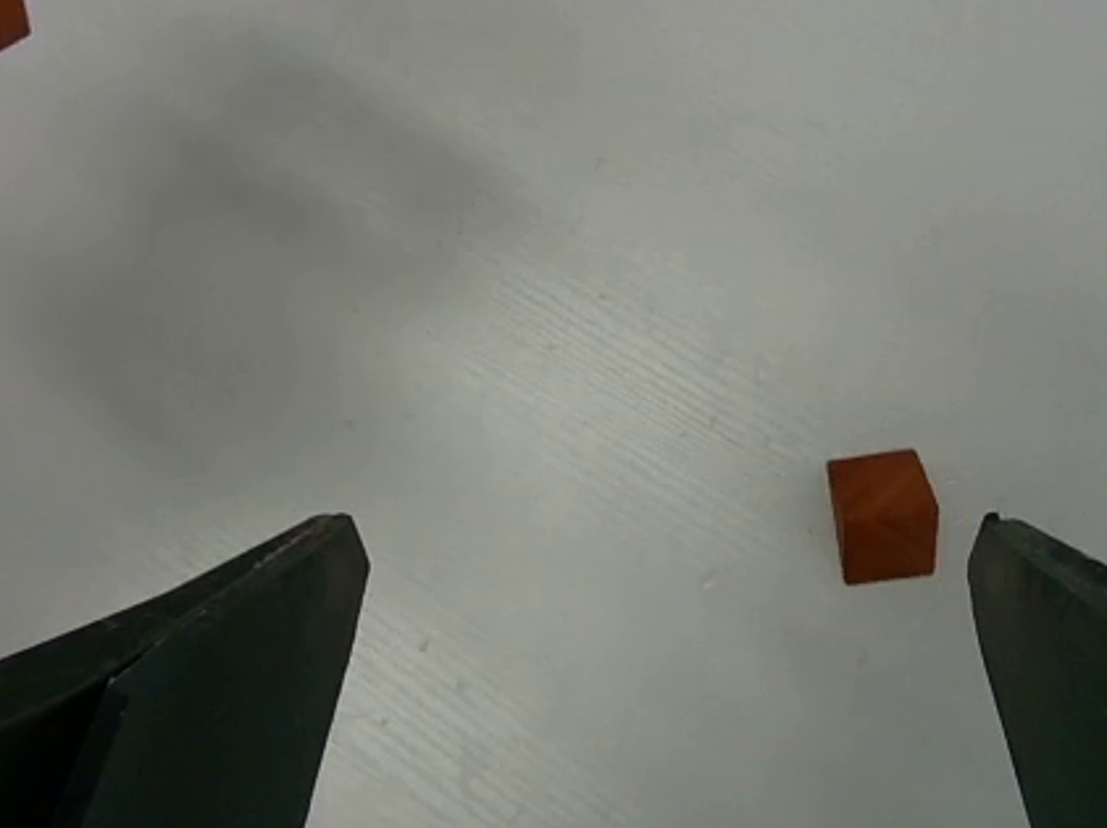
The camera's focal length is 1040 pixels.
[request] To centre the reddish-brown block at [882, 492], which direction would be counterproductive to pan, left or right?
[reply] left
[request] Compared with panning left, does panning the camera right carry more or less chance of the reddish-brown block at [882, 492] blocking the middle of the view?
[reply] more
